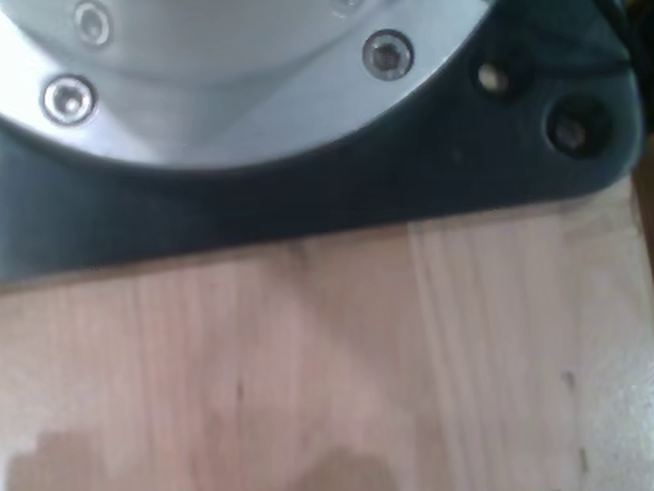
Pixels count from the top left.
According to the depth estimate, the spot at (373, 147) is 0.162 m from the camera.
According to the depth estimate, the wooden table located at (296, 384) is 0.175 m from the camera.
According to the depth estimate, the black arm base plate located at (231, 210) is 0.159 m from the camera.
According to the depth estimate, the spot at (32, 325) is 0.172 m from the camera.
